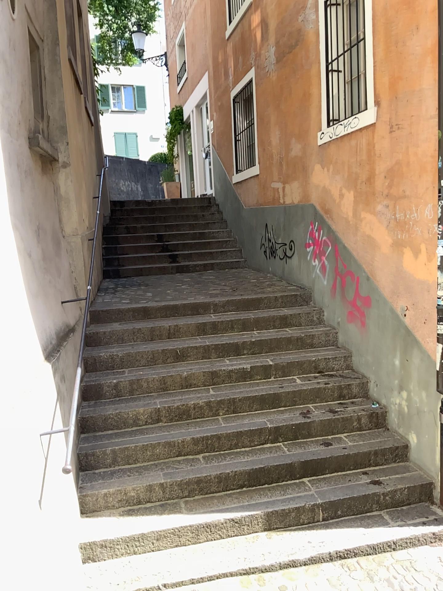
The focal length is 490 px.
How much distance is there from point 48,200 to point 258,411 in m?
2.64

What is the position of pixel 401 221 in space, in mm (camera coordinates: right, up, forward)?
(1404, 565, 3852)

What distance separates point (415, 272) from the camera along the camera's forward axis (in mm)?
3785

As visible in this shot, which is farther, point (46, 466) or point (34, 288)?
point (34, 288)

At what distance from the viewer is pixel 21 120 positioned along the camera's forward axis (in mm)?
3596

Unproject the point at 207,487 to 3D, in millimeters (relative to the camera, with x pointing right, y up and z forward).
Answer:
(-108, -1418, 3605)

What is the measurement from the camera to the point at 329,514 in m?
3.54

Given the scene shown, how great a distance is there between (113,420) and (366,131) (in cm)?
327

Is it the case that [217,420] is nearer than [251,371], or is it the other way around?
[217,420]

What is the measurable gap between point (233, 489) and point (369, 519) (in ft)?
3.24

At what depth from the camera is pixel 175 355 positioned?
4.72 m

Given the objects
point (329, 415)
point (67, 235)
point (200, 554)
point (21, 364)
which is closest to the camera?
point (21, 364)

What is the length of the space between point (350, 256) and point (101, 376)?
8.43 feet

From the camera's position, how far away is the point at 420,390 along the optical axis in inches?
149

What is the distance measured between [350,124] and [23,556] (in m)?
4.12

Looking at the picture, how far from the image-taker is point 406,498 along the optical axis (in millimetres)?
3674

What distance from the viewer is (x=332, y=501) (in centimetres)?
350

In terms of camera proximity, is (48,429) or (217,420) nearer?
(48,429)

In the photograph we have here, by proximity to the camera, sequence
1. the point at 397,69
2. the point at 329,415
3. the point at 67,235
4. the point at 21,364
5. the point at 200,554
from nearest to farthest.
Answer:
the point at 21,364, the point at 200,554, the point at 397,69, the point at 329,415, the point at 67,235

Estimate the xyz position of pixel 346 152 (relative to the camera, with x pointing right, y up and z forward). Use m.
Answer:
(1.16, 1.33, 4.61)

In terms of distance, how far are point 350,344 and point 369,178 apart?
5.25ft

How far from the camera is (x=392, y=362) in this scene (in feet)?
13.3

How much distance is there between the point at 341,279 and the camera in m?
4.90
